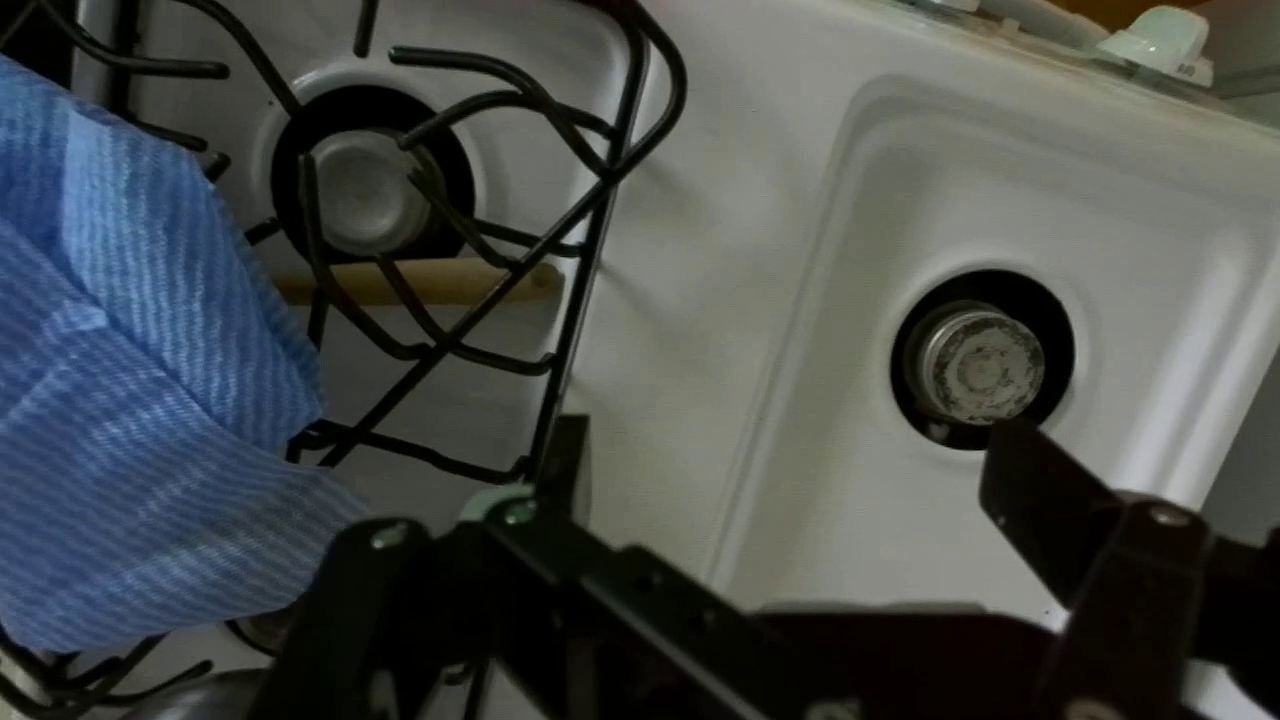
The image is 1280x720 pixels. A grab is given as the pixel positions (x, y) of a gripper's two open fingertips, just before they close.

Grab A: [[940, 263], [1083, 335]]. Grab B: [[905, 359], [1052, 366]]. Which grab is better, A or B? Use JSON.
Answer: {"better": "B", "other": "slips"}

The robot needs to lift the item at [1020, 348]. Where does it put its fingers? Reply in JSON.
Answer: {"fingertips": [[929, 432], [1015, 297]]}

